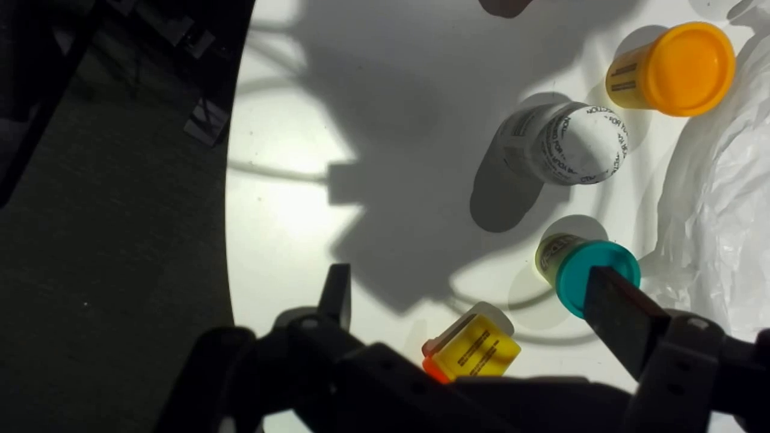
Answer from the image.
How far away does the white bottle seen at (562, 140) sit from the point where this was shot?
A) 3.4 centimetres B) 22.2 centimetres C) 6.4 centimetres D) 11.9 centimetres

B

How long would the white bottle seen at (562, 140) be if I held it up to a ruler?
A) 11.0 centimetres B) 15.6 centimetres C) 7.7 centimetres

C

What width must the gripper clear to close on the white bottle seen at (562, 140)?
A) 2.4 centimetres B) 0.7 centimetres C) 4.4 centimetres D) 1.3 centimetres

C

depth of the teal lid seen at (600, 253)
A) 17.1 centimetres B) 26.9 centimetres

B

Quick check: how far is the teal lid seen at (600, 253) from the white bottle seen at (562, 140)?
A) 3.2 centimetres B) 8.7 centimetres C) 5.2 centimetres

B

